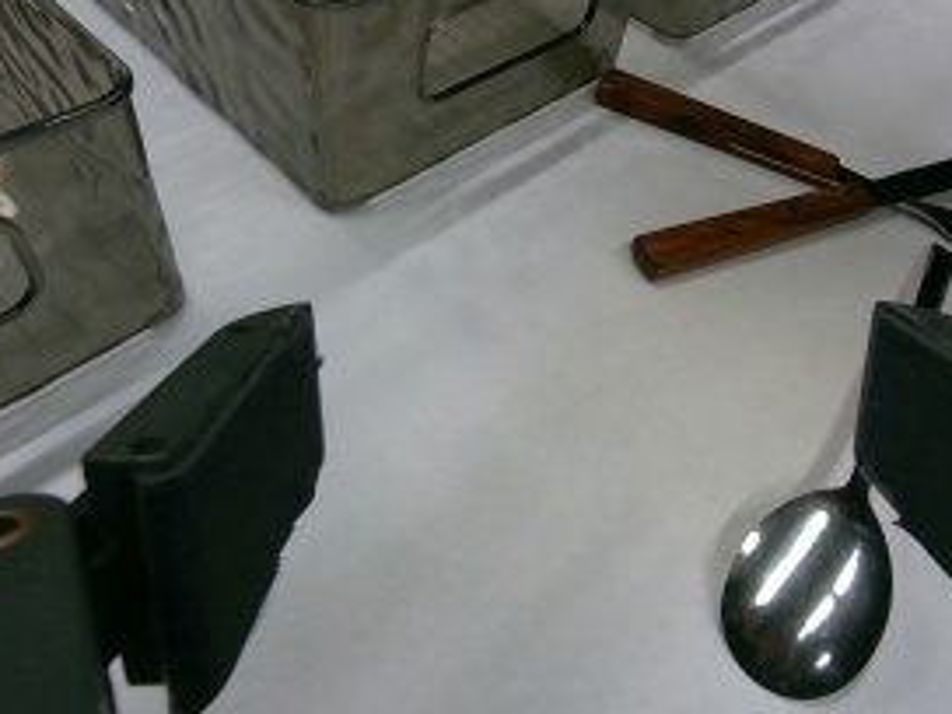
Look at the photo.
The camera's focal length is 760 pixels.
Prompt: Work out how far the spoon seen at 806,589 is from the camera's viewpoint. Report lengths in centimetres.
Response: 18.8

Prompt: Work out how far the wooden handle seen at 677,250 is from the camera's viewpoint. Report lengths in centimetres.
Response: 24.9

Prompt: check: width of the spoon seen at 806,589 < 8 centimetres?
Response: Yep.

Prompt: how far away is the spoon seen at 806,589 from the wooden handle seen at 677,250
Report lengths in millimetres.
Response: 109

